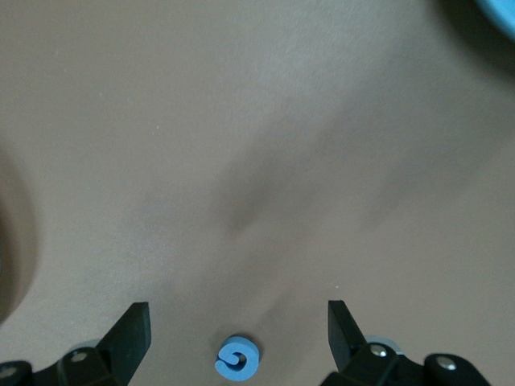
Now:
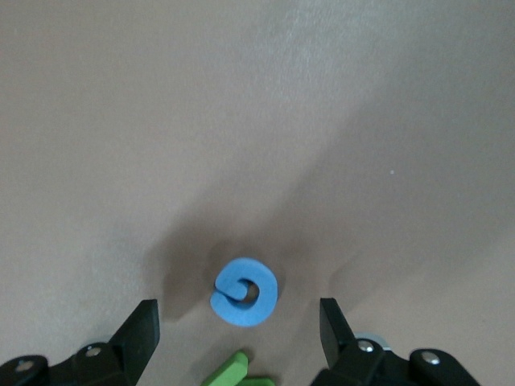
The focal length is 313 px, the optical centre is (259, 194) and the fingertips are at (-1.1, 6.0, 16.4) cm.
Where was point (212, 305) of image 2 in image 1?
[215, 367]
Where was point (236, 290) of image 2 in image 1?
[231, 359]
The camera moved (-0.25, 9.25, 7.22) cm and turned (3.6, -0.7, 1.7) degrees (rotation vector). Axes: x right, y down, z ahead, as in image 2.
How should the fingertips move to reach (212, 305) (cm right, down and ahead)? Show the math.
Match in image 1: (215, 367)
Lens distortion: small
Corrected for the turn = (215, 367) rotated by (-3.6, 0.7, -1.7) degrees = (223, 395)
Parallax in y = 395 - 305 = 90 px
Pixels from centre = 395 - 194 = 201 px
Depth = (focal length · move down - pixels from centre · move ahead) / parallax = (313 · 9.25 - 201 · 7.22) / 90 = (2895.25 - 1451.22) / 90 = 1444.03 / 90 = 16.0 cm
Right of the camera = (x - centre x) · depth / focal length = (212 - 259) · 16.0 / 313 = -2.4 cm
Down from the camera = (y - centre y) · depth / focal length = (305 - 194) · 16.0 / 313 = 5.7 cm
From the fingertips = (right, down, depth) - fingertips = (-2.4, 5.7, 16.0) - (-1.1, 6.0, 16.4) = (-1.3, -0.3, -0.4) cm
Would the fingertips close on that exact spot? yes
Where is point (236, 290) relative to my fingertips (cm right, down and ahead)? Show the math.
Match in image 1: (231, 359)
Lens distortion: small
Corrected for the turn = (231, 359) rotated by (-3.6, 0.7, -1.7) degrees = (239, 386)
Parallax in y = 386 - 290 = 96 px
Pixels from centre = 386 - 194 = 192 px
Depth = (focal length · move down - pixels from centre · move ahead) / parallax = (313 · 9.25 - 192 · 7.22) / 96 = (2895.25 - 1386.24) / 96 = 1509.01 / 96 = 15.7 cm
Right of the camera = (x - centre x) · depth / focal length = (236 - 259) · 15.7 / 313 = -1.2 cm
Down from the camera = (y - centre y) · depth / focal length = (290 - 194) · 15.7 / 313 = 4.8 cm
From the fingertips = (right, down, depth) - fingertips = (-1.2, 4.8, 15.7) - (-1.1, 6.0, 16.4) = (-0.1, -1.2, -0.7) cm
Would the fingertips close on that exact spot? maybe
